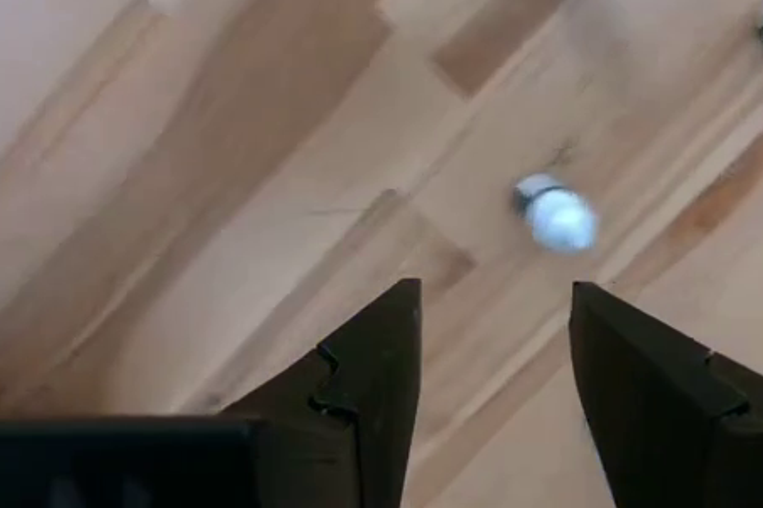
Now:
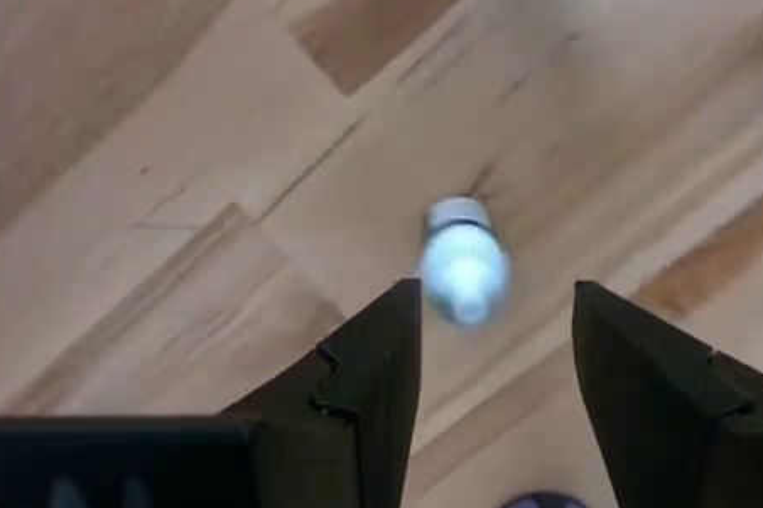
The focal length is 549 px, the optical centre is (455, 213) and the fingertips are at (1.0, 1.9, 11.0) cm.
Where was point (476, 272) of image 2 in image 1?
[572, 217]
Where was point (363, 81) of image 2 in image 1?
[477, 90]
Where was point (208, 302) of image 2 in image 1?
[375, 264]
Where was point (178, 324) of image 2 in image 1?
[355, 283]
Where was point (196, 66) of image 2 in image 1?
[360, 92]
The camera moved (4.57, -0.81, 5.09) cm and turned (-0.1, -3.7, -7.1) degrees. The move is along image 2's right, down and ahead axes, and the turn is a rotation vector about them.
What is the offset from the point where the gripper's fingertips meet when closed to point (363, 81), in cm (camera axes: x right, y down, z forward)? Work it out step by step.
Match in image 1: (477, 90)
Lens distortion: small
Without the rotation = (477, 90) rotated by (0.1, 3.7, 7.1) degrees = (528, 94)
Disparity in x = 528 - 363 = 165 px
Pixels from centre = 528 - 455 = 73 px
Depth = (focal length · move right - pixels from centre · move ahead) / disparity = (549 · 4.57 - 73 · 5.09) / 165 = (2508.93 - 371.57) / 165 = 2137.36 / 165 = 13.0 cm
Right of the camera = (x - centre x) · depth / focal length = (363 - 455) · 13.0 / 549 = -2.2 cm
Down from the camera = (y - centre y) · depth / focal length = (81 - 213) · 13.0 / 549 = -3.1 cm
From the fingertips = (right, down, depth) - fingertips = (-2.2, -3.1, 13.0) - (1.0, 1.9, 11.0) = (-3.2, -5.0, 2.0) cm
If I closed now, would that point be between the fingertips? no
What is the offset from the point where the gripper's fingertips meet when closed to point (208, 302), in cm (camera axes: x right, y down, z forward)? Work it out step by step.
Match in image 1: (375, 264)
Lens distortion: small
Without the rotation = (375, 264) rotated by (0.1, 3.7, 7.1) degrees = (405, 255)
Disparity in x = 405 - 208 = 197 px
Pixels from centre = 405 - 455 = -50 px
Depth = (focal length · move right - pixels from centre · move ahead) / disparity = (549 · 4.57 - (-50) · 5.09) / 197 = (2508.93 - (-254.5)) / 197 = 2763.43 / 197 = 14.0 cm
Right of the camera = (x - centre x) · depth / focal length = (208 - 455) · 14.0 / 549 = -6.3 cm
Down from the camera = (y - centre y) · depth / focal length = (302 - 213) · 14.0 / 549 = 2.3 cm
From the fingertips = (right, down, depth) - fingertips = (-6.3, 2.3, 14.0) - (1.0, 1.9, 11.0) = (-7.3, 0.4, 3.0) cm
If I closed now, would that point be between the fingertips? no
